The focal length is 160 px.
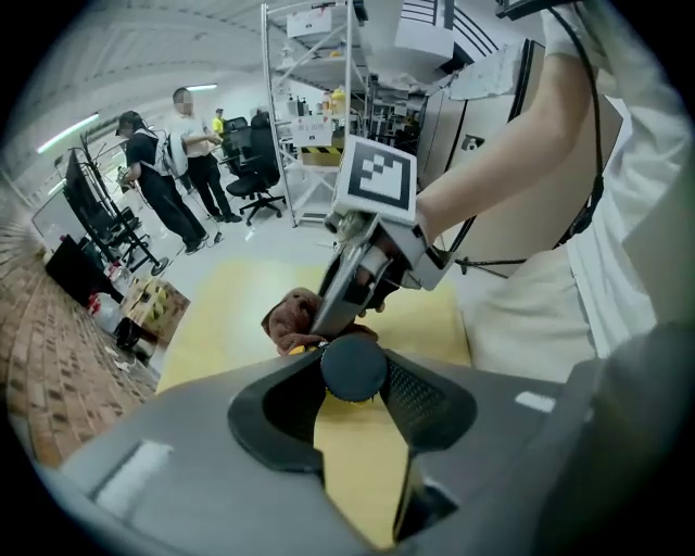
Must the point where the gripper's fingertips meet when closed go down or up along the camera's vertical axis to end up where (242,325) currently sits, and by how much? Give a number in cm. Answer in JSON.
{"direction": "down", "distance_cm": 5.0}

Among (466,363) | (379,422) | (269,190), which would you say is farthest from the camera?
(269,190)

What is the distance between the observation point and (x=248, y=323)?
28.4cm

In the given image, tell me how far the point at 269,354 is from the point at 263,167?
1.886 m

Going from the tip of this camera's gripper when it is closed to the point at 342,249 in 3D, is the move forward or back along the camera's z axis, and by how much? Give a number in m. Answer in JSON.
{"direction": "forward", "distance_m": 0.066}

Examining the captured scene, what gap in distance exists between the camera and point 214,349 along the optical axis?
24.3 cm

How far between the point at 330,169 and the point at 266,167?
2.604ft

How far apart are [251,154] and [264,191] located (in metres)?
0.642

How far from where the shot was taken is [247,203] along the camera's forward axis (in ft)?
6.710

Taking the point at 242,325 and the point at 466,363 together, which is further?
the point at 242,325

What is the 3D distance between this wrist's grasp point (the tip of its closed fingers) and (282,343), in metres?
0.077

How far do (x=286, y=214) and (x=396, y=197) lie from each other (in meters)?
2.006

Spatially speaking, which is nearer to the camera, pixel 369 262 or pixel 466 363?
pixel 369 262

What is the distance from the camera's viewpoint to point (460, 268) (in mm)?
1373

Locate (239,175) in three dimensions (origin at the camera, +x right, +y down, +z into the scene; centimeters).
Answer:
(-139.2, -122.6, 165.3)

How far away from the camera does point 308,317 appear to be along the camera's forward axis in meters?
0.155

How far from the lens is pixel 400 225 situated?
0.126 meters

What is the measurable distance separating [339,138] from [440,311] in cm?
138.0

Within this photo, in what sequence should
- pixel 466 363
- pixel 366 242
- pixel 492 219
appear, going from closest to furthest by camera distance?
pixel 366 242, pixel 466 363, pixel 492 219

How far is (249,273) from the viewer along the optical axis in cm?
35.8

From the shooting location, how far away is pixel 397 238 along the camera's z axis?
12.7 cm

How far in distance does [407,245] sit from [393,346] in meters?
0.206

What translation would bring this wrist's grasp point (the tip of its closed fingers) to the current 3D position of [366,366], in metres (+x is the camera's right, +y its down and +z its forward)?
(0.001, -0.003, -0.030)

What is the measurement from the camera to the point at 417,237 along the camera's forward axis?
0.437 feet

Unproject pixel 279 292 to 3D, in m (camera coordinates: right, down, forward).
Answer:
(-0.150, 0.042, 0.330)

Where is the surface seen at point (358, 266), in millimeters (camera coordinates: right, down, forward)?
(7, -5, 135)

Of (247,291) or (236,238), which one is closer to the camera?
(247,291)
